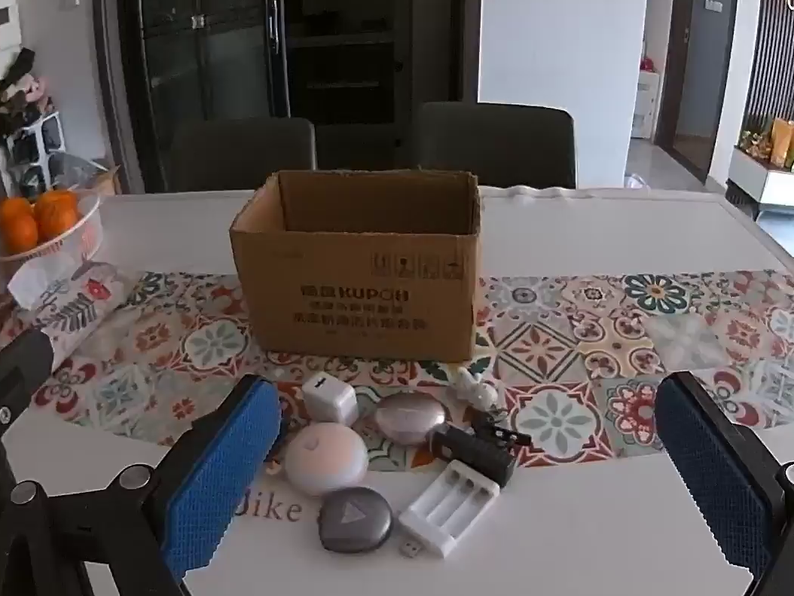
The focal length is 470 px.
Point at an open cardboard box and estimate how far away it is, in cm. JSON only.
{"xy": [361, 300], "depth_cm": 42.8}
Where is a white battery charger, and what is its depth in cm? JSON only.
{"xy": [450, 507], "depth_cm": 32.2}
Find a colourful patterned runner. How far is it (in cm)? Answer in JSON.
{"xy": [609, 366], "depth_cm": 47.3}
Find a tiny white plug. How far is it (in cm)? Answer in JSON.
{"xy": [412, 548], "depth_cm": 29.4}
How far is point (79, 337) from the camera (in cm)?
42.3
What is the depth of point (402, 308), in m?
0.433
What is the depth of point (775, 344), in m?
0.492
